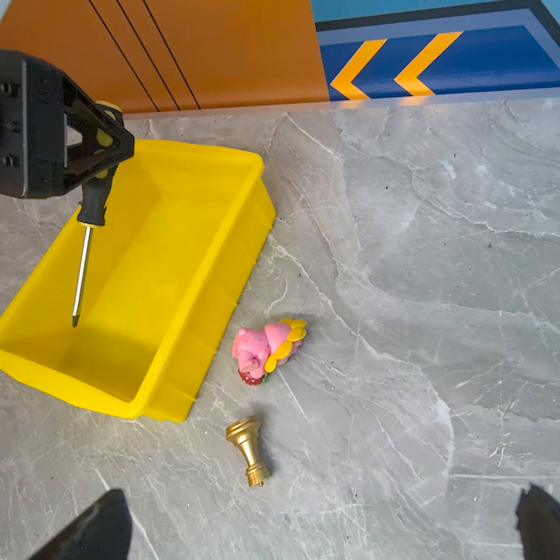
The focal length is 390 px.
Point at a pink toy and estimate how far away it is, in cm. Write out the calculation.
Location: (280, 337)
Endpoints: (238, 366), (291, 319)
Size in pixels = sqrt((291 - 238)^2 + (366 - 319)^2) = 71 px
Physical size: about 5.9 cm
Depth = focal length * physical size / size in pixels = 390 * 5.9 / 71 = 32.4 cm
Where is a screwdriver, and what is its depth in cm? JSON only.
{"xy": [98, 187], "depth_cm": 28.1}
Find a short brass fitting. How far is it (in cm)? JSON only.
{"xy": [241, 432], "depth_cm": 30.6}
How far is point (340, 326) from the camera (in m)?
0.36
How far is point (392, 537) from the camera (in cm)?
27.5
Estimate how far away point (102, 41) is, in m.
0.53
